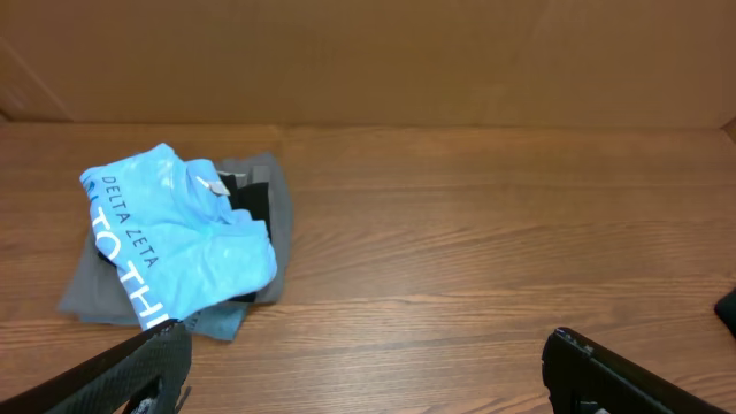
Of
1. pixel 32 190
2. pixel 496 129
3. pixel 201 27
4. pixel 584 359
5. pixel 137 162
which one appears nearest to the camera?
pixel 584 359

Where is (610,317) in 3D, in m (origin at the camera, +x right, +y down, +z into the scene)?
(0.415, 0.190, 0.639)

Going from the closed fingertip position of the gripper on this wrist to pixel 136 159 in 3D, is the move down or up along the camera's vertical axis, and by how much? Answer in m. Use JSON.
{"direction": "up", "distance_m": 0.100}

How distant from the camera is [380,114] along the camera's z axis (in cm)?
76.5

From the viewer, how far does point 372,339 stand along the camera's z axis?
57.0 centimetres

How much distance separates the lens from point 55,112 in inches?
26.40

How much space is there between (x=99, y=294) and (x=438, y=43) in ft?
2.038

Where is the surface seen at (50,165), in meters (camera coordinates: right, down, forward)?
(-0.564, -0.076, 0.652)

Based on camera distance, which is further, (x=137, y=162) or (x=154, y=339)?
(x=137, y=162)

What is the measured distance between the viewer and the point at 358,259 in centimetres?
63.5

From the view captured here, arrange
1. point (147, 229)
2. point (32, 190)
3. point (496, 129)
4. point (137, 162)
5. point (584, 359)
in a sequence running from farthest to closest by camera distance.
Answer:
point (496, 129)
point (32, 190)
point (137, 162)
point (147, 229)
point (584, 359)

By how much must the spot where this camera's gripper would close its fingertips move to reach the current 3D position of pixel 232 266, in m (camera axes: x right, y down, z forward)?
(-0.171, 0.039, 0.373)

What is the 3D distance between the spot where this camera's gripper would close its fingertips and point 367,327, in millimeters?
506

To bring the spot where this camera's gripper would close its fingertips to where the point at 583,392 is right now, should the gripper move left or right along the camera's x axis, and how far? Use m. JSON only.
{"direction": "right", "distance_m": 0.047}

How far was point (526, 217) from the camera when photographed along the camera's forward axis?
726 mm

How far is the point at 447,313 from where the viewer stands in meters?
0.606

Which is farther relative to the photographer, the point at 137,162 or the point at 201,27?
the point at 201,27

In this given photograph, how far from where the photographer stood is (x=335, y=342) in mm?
561

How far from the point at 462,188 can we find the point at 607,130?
1.444ft

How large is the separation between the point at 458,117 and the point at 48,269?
0.775 m

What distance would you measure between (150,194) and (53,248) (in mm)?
243

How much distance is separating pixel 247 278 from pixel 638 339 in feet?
2.110

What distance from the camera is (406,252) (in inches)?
25.73

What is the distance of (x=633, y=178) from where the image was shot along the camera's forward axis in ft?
2.694

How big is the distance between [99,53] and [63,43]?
0.043m

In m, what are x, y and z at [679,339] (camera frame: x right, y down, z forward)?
(0.532, 0.227, 0.636)

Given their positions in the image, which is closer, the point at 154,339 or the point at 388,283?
the point at 154,339
